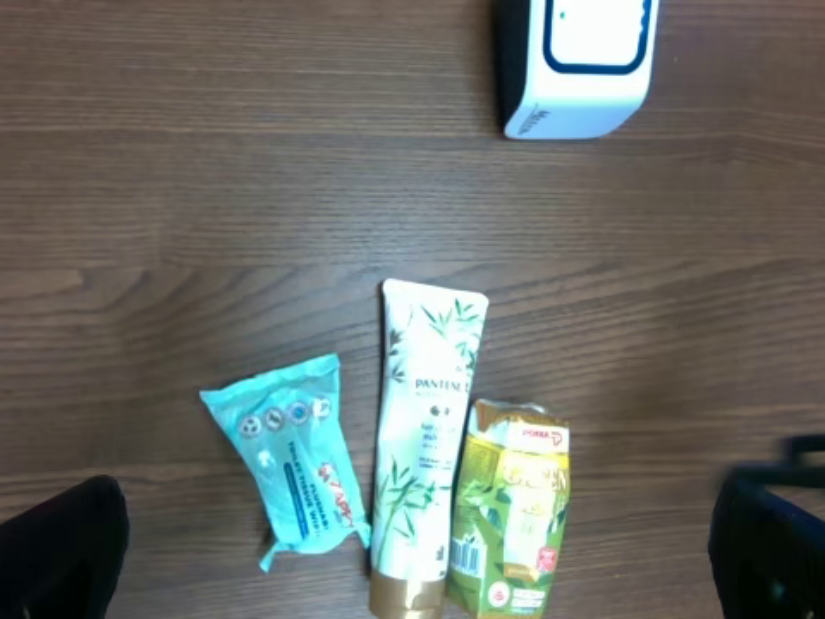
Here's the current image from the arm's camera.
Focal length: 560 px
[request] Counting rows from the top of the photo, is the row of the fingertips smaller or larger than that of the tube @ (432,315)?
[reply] larger
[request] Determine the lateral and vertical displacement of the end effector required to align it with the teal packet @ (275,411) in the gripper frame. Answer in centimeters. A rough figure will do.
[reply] 8 centimeters to the left, then 13 centimeters down
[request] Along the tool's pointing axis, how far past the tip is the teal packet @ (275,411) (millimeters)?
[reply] 209 millimeters
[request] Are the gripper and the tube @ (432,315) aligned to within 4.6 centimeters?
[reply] no
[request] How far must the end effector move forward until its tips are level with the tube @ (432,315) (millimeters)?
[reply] 264 millimeters
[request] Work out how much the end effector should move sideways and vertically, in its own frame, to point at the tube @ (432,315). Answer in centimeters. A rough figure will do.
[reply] 2 centimeters to the right, then 9 centimeters down
